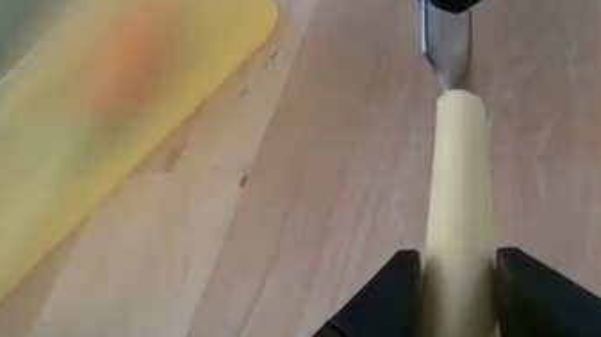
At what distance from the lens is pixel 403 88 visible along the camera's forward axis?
0.670 ft

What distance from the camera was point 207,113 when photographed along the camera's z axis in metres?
0.272

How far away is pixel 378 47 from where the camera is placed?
22.5 cm

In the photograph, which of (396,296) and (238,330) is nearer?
(396,296)

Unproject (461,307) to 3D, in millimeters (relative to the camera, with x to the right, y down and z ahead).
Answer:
(27, 23, 93)

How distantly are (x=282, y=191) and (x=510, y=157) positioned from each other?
0.280 feet

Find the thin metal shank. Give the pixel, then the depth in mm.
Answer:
(443,34), 132 mm

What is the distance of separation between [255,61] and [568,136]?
15.5cm

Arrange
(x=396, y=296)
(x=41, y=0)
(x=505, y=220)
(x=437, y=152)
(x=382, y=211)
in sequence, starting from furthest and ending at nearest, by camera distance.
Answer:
(x=41, y=0) → (x=382, y=211) → (x=505, y=220) → (x=437, y=152) → (x=396, y=296)

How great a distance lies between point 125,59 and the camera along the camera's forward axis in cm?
25.8

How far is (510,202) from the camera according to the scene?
0.155m

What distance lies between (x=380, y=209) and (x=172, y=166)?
11.7 cm

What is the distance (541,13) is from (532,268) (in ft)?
0.408

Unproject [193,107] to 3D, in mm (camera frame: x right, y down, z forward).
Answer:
(-49, -28, 283)

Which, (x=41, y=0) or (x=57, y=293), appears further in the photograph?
(x=41, y=0)

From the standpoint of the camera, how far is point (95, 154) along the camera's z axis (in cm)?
27.5

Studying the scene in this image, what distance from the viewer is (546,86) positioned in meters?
0.167

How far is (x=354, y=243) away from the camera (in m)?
0.181
